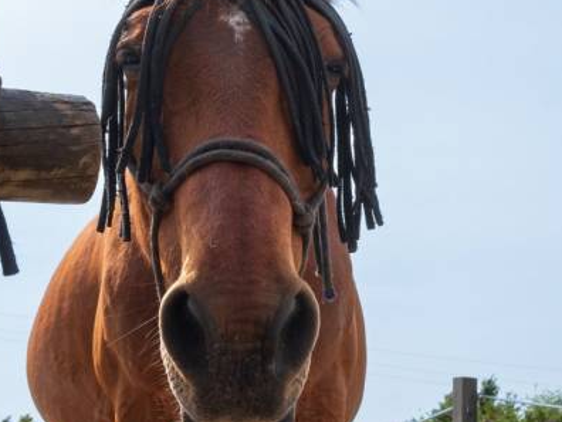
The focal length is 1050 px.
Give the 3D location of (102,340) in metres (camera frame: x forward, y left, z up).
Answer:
(3.26, 0.55, -0.40)

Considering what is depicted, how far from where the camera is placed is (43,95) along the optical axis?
1704 mm

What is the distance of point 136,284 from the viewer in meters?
3.00

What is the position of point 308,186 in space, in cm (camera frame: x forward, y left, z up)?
(224, -6, 5)

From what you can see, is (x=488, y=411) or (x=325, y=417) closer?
(x=325, y=417)

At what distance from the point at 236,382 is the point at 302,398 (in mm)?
1204

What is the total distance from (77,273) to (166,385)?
132 centimetres

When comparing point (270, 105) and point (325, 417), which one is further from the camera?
point (325, 417)

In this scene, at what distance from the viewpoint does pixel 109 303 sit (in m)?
3.11

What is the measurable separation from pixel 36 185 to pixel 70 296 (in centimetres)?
248

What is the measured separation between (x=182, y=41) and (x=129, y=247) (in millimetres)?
968

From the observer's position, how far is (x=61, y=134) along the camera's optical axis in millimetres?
1669

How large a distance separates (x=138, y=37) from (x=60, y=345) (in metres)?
2.10

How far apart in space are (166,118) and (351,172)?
547 mm

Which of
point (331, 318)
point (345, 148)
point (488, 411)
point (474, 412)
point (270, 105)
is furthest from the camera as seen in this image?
point (488, 411)

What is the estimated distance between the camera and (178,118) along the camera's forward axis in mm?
2169

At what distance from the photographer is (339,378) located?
3041mm

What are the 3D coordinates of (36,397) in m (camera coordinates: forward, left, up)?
(4.95, 1.15, -0.87)

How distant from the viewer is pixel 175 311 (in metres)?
1.84

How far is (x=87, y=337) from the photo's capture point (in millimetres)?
3873

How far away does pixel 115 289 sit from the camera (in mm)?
3071

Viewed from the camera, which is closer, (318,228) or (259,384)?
(259,384)

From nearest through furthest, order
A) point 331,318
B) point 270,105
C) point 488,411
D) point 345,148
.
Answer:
point 270,105
point 345,148
point 331,318
point 488,411
